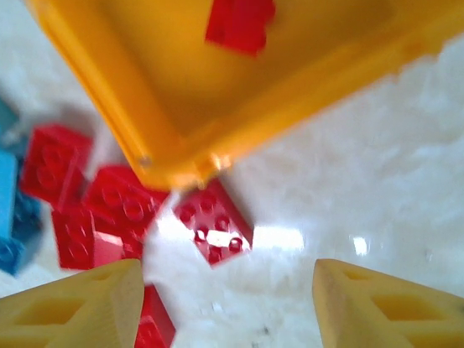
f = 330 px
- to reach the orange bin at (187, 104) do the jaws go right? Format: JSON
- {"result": false}
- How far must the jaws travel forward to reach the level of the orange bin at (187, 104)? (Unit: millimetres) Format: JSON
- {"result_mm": 131}
